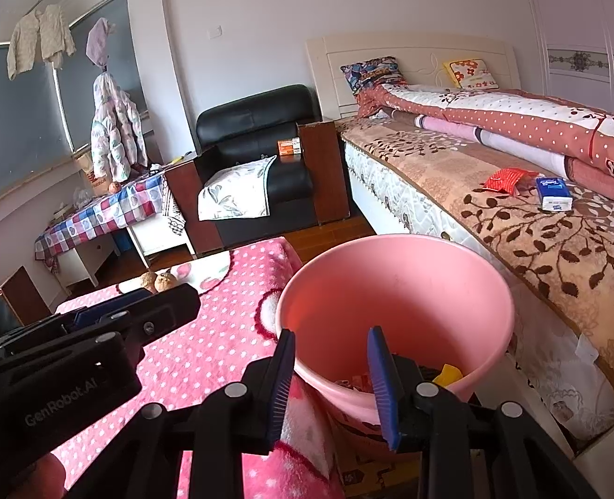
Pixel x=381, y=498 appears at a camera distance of 0.3 meters.
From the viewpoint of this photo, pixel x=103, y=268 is 1.9 meters away.
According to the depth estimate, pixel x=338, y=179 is 1.4 meters from the camera.
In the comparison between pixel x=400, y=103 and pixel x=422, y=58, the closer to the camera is pixel x=400, y=103.
